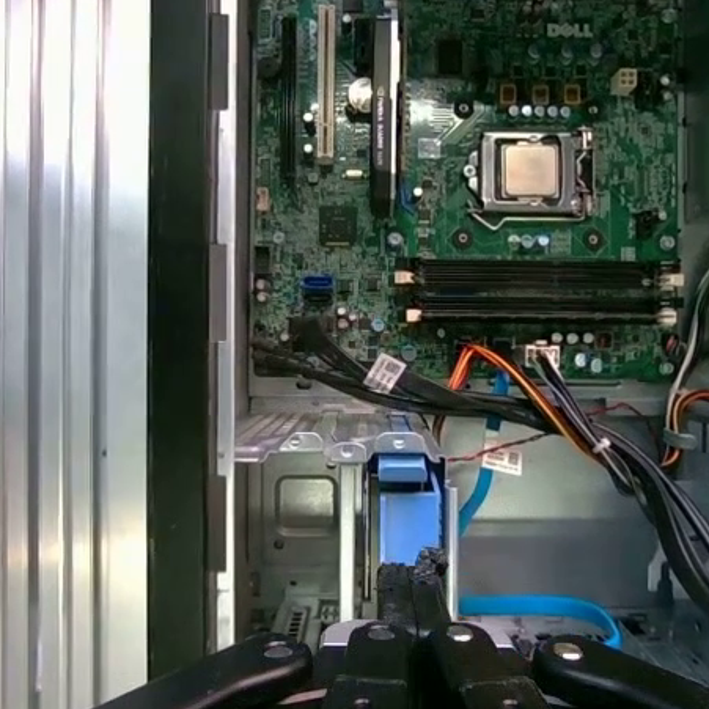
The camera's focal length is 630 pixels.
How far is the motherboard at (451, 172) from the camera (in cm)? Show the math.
True size ~ 24.3 cm
Endpoints: (255, 172), (678, 172)
Apparent size = 678 - 255 = 423 px
Depth = focal length * true size / apparent size = 630 * 24.3 / 423 = 36.2 cm
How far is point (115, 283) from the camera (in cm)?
37.5
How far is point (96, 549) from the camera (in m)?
0.38
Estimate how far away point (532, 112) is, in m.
0.35
